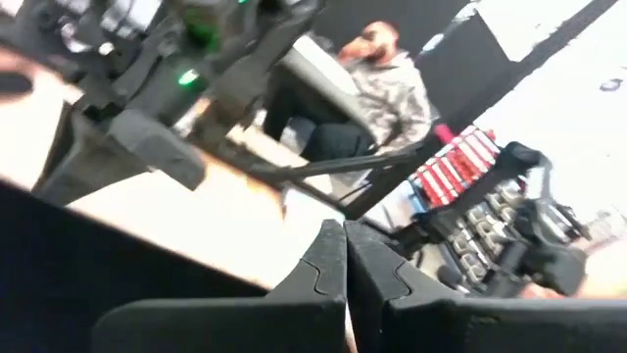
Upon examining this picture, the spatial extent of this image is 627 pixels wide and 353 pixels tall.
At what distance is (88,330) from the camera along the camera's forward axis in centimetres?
28.0

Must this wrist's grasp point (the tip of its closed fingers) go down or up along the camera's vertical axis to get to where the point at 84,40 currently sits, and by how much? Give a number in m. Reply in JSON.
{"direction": "up", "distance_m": 0.107}

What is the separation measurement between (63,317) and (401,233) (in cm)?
75.6

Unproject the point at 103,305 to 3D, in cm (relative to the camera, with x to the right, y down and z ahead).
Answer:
(-20.4, 12.1, 30.2)

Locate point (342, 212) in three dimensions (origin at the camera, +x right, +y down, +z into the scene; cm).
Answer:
(6.2, 7.6, 74.4)

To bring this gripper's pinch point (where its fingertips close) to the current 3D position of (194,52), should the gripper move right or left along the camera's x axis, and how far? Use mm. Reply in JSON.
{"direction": "left", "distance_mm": 101}

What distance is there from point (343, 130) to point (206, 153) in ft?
3.264

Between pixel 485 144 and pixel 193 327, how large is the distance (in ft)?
13.294

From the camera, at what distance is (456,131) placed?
1.964 feet

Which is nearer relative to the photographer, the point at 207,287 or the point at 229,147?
the point at 207,287

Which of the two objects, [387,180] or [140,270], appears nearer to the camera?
[140,270]

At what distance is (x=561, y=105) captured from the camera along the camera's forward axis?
317.5 cm

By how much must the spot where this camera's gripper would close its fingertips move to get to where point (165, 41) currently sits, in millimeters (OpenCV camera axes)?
(-118, -118, 116)

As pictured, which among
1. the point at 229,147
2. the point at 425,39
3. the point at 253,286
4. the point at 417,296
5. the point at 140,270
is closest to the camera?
the point at 417,296

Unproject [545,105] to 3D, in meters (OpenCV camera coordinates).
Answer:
(2.390, -0.775, 3.275)

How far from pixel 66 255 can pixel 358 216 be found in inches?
21.65

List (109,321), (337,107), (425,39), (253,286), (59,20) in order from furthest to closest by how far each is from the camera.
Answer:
(425,39) → (337,107) → (253,286) → (59,20) → (109,321)

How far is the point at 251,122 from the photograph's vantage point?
0.564 m

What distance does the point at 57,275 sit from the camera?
11.48 inches

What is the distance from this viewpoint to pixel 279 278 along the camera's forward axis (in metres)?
0.497

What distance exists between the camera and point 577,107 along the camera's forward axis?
3.087 meters

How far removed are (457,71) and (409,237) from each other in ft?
7.009

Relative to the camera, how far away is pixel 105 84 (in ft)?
0.755

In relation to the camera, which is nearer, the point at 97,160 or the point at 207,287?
the point at 97,160

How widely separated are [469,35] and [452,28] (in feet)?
0.549

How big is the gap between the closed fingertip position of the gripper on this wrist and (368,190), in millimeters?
603

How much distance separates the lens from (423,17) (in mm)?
2205
